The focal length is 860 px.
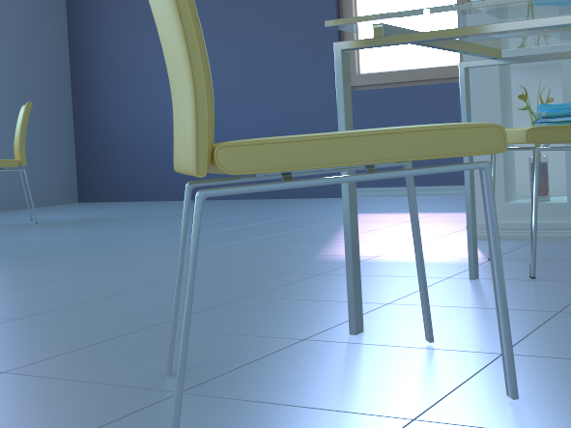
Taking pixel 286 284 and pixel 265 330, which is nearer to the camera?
pixel 265 330

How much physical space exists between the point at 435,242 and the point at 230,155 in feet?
6.53

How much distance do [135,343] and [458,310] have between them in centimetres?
66

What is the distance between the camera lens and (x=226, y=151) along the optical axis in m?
1.08

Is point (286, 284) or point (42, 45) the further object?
point (42, 45)

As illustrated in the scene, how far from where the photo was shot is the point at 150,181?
6701mm

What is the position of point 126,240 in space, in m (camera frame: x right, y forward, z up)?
(-0.68, 3.77, -0.11)

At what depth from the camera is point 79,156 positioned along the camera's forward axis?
7085 millimetres

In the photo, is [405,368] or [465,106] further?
[465,106]

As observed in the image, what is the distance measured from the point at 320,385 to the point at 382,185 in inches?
172

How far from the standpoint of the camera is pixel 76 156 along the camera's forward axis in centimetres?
710

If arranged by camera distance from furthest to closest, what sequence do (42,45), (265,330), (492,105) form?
(42,45) → (492,105) → (265,330)

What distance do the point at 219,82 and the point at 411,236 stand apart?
3.34 meters

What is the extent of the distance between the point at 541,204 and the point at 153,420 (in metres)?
1.95

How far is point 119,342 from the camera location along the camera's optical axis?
1.72 meters

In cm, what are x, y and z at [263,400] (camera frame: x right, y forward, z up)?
(-3, 126, -27)

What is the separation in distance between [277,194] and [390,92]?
1.13 m

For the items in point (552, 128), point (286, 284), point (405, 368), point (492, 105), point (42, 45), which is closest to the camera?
point (405, 368)

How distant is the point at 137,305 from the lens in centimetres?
212

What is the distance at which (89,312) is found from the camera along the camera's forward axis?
207cm

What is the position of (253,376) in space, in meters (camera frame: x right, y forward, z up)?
(-0.05, 1.39, -0.26)

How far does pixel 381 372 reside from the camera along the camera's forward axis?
1356 millimetres

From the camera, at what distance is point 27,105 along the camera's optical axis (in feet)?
16.5
